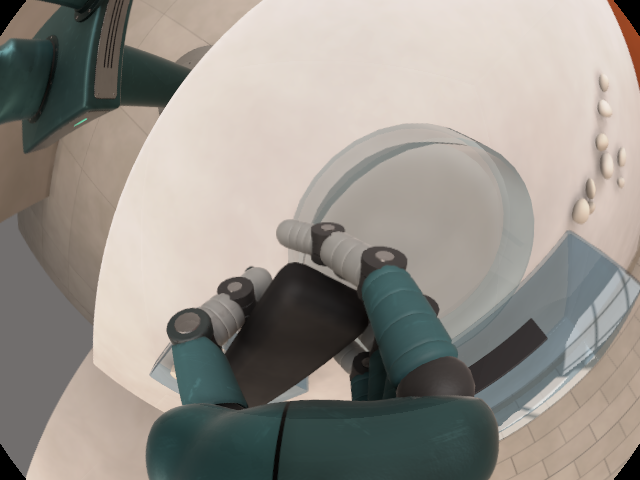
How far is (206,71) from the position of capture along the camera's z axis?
149mm

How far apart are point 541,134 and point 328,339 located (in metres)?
0.332

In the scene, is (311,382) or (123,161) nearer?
(311,382)

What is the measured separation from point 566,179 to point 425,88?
0.278m

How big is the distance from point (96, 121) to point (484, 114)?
173.9 centimetres

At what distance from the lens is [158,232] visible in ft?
0.712

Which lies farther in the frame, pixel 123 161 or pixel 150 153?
pixel 123 161

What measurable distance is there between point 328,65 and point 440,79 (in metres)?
0.105

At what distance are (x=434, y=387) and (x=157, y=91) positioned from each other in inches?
30.69

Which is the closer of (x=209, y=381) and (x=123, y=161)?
(x=209, y=381)

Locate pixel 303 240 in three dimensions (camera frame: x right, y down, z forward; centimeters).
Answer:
(-0.8, 0.0, 10.7)

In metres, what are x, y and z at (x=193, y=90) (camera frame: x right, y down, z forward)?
(-0.116, -0.137, 0.156)

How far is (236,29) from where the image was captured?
0.132 m

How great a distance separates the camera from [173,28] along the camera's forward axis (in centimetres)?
61.3

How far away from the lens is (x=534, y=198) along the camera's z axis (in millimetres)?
203

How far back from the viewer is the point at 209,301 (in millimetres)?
104

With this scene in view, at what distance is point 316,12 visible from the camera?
128 millimetres

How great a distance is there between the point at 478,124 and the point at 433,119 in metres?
0.056

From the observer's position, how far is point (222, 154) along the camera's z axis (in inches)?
7.29

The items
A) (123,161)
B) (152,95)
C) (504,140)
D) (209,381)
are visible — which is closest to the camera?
(209,381)

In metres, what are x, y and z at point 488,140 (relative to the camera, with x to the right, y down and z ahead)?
(0.176, -0.104, 0.177)

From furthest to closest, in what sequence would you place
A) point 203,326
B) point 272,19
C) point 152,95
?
1. point 152,95
2. point 272,19
3. point 203,326

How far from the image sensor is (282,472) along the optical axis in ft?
0.059
